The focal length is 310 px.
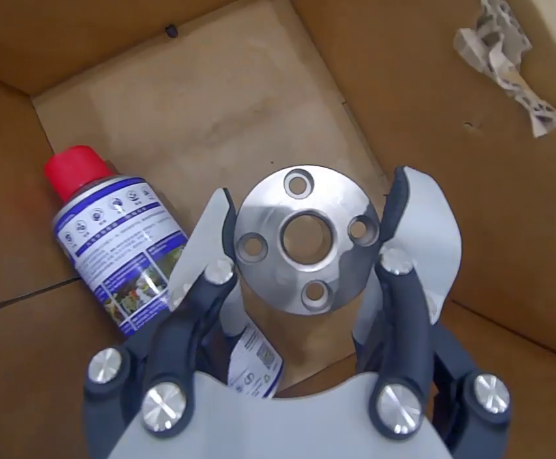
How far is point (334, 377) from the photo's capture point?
23.1cm

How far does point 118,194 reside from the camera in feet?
0.596

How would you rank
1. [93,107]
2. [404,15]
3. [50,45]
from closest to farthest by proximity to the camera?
[404,15]
[50,45]
[93,107]

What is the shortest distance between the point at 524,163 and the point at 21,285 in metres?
0.234

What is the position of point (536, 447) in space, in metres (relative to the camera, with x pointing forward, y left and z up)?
(0.114, -0.098, -0.085)

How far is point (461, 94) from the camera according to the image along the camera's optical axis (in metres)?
0.118

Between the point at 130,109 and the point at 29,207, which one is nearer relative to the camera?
the point at 29,207

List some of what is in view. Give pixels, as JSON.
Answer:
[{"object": "flange", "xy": [306, 240]}]

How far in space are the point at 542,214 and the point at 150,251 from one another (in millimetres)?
189

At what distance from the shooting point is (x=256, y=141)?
0.769 feet

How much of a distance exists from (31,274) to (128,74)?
15.5 cm

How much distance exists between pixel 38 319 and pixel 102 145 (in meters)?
0.130

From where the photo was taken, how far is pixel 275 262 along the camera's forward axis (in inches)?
5.04

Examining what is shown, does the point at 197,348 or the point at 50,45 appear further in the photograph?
the point at 50,45

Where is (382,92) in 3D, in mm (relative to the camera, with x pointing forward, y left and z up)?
(177, -63, 83)

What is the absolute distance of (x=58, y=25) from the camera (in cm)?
18.1

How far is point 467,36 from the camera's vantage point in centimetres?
9.6

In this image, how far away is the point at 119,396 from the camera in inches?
2.88
